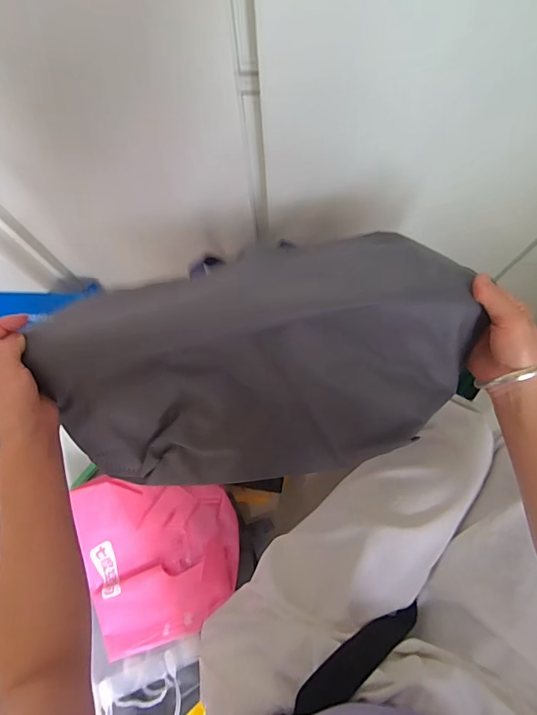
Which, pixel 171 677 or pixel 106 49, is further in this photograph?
pixel 171 677

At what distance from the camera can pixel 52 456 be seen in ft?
1.111

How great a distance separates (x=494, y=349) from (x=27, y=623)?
1.424 feet

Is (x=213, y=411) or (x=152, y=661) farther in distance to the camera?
(x=152, y=661)

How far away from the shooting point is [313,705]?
1.128 ft

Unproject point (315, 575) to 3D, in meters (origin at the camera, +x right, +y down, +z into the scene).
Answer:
(0.051, 0.238, 0.418)

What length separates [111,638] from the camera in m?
0.643

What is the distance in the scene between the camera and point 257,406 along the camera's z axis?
39.1 cm

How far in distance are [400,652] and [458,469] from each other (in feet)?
0.640

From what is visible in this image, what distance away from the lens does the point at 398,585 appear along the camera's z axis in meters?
0.421

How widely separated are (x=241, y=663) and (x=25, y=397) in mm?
327

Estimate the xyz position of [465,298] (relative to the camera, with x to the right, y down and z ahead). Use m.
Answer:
(0.166, -0.049, 0.324)

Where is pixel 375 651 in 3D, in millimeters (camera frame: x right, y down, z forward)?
(105, 288, 375)

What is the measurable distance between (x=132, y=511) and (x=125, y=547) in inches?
2.58

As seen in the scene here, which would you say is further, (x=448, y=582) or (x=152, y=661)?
(x=152, y=661)

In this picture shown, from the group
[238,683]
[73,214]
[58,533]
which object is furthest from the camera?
[73,214]

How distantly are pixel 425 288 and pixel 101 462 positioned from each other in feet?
1.193

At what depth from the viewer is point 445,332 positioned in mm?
329

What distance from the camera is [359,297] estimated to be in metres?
0.343

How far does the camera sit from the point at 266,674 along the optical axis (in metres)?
0.366

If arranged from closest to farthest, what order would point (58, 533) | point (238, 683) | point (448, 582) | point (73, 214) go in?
1. point (58, 533)
2. point (238, 683)
3. point (448, 582)
4. point (73, 214)

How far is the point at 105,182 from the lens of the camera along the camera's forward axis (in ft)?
1.792

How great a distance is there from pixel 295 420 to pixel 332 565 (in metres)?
0.168
